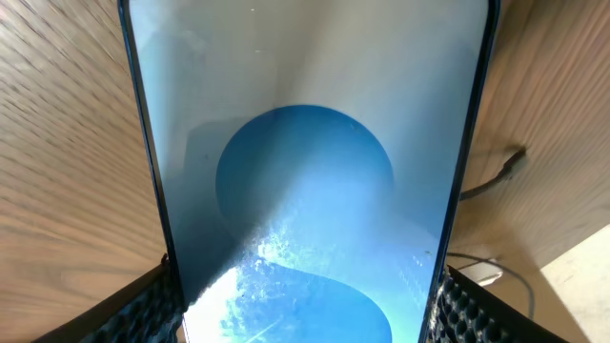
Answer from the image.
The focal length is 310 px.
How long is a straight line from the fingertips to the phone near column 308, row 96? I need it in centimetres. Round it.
Approximately 6 cm.
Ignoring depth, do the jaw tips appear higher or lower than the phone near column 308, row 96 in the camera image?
Lower.
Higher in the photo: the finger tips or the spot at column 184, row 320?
The finger tips.
